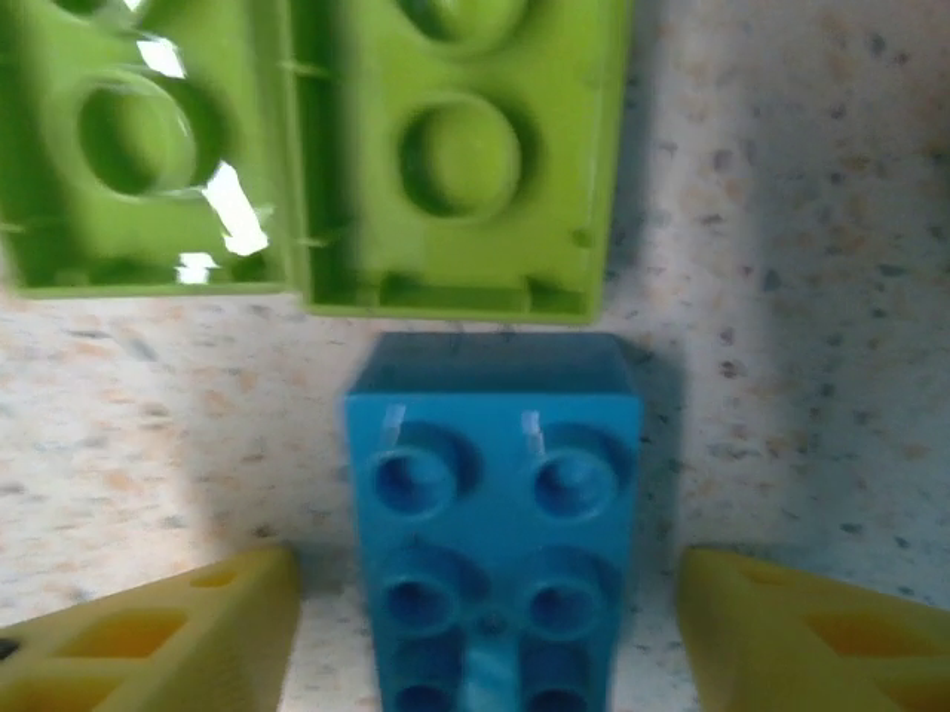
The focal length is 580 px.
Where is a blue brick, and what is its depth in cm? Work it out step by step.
Pixel: (493, 444)
Edges: (358, 522), (633, 522)
Apparent size = 633 - 358 = 275 px
True size: about 3.1 cm
Distance from the camera = focal length * true size / apparent size = 580 * 3.1 / 275 = 6.5 cm
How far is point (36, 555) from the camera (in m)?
0.095
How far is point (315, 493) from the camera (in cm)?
8.8
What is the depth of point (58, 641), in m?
0.064
